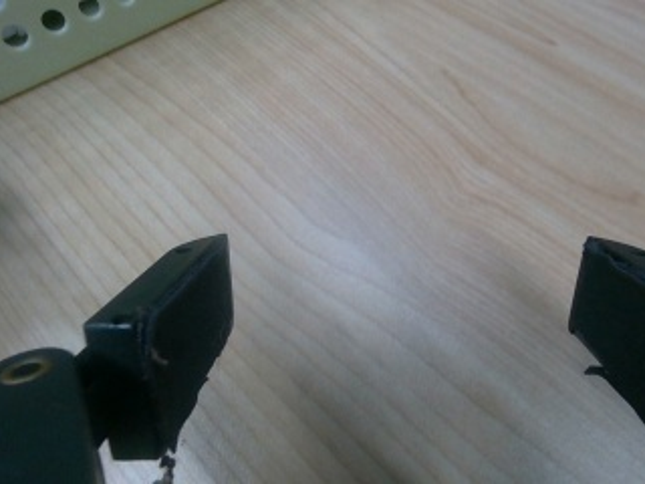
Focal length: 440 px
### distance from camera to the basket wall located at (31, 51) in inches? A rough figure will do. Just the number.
7

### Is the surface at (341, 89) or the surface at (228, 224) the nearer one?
surface at (228, 224)

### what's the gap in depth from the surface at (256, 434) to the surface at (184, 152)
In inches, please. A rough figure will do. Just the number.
2

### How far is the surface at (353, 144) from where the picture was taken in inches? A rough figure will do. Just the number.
7

